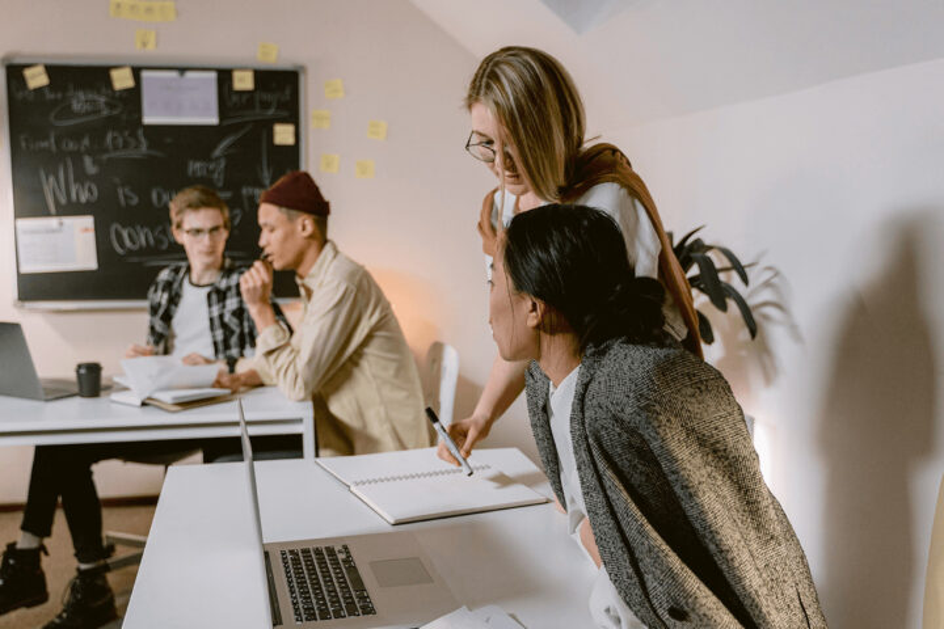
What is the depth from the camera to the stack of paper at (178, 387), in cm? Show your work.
Edges: (114, 377), (230, 392)
True size parallel to the image plane: about 33.2 cm
Size in pixels = sqrt((230 - 114)^2 + (392 - 377)^2) = 117 px
Focal length: about 770 px
Depth = focal length * true size / size in pixels = 770 * 33.2 / 117 = 218.5 cm
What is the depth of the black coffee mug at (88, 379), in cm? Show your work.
Edges: (88, 362), (88, 398)
True size parallel to the image plane: about 10.6 cm
Size in pixels = 398 - 362 = 36 px
Depth = focal length * true size / size in pixels = 770 * 10.6 / 36 = 226.7 cm
